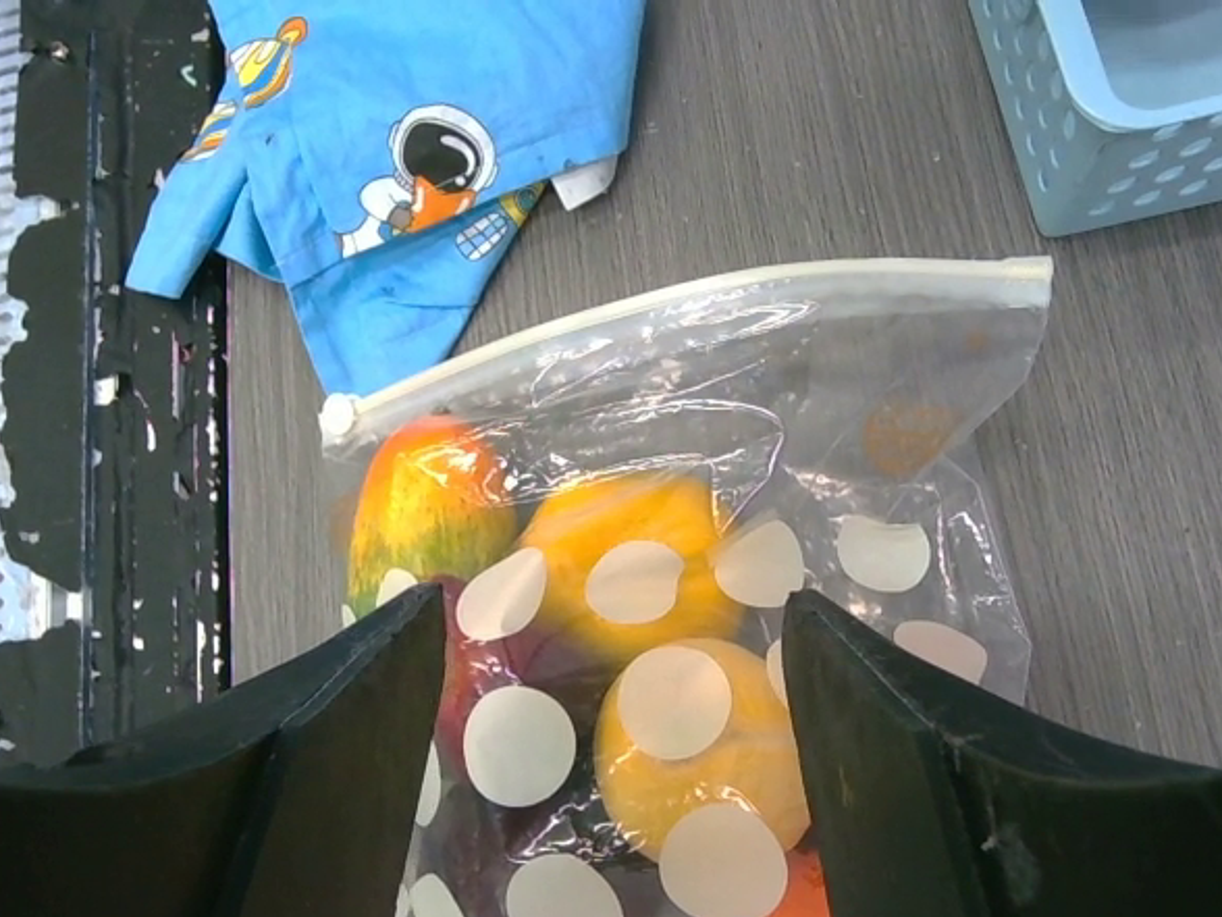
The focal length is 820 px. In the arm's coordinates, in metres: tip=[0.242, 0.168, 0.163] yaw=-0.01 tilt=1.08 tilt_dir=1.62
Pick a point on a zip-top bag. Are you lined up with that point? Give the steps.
Zip-top bag: at (801, 458)
Going straight down, the gripper lands at: (645, 627)
Offset right in the image ≈ 0.044 m
Offset up in the image ≈ 0.050 m
Image right, in the arm's axes = (cos(yaw), sin(yaw)) = (cos(-0.01), sin(-0.01)) = (1.000, -0.010)
Image up, in the arm's axes = (-sin(yaw), cos(yaw)) = (0.010, 1.000)
Move = offset right · image right + offset up · image up = 0.044 · (1.000, -0.010) + 0.050 · (0.010, 1.000) = (0.044, 0.050) m
New position = tip + move = (0.242, 0.168) + (0.044, 0.050) = (0.286, 0.218) m
Distance to move = √(0.044² + 0.050²) = 0.067 m
Lined up (within 0.02 m)? 0.067 ≥ 0.02, so no
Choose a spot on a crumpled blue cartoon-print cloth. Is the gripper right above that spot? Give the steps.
Crumpled blue cartoon-print cloth: at (406, 146)
Going straight down, the gripper lands at: (645, 627)
Offset right in the image ≈ -0.095 m
Offset up in the image ≈ 0.186 m
Image right, in the arm's axes = (cos(yaw), sin(yaw)) = (cos(-0.01), sin(-0.01)) = (1.000, -0.010)
Image up, in the arm's axes = (-sin(yaw), cos(yaw)) = (0.010, 1.000)
Move = offset right · image right + offset up · image up = -0.095 · (1.000, -0.010) + 0.186 · (0.010, 1.000) = (-0.093, 0.187) m
New position = tip + move = (0.242, 0.168) + (-0.093, 0.187) = (0.149, 0.355) m
Distance to move = √((-0.093)² + 0.187²) = 0.209 m
Lined up (within 0.02 m)? 0.209 ≥ 0.02, so no
